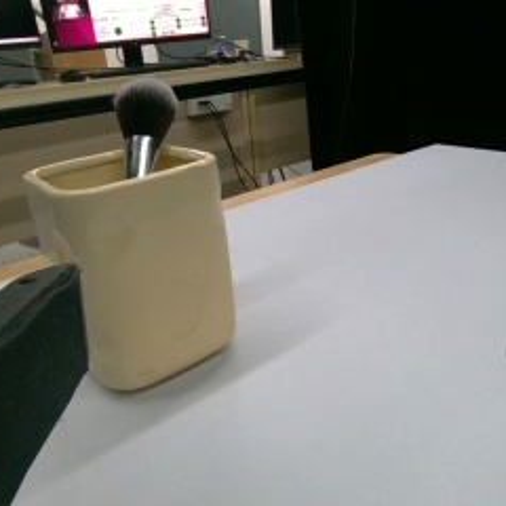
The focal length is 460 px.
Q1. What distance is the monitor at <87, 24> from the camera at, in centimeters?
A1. Roughly 169.0 centimeters

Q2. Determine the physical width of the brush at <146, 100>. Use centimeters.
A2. Roughly 2.8 centimeters

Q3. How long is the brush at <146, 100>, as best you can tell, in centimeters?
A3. Roughly 4.6 centimeters

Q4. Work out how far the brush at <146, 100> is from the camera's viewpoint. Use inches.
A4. Roughly 9.9 inches

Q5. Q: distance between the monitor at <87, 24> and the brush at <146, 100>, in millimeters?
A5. Roughly 1715 millimeters

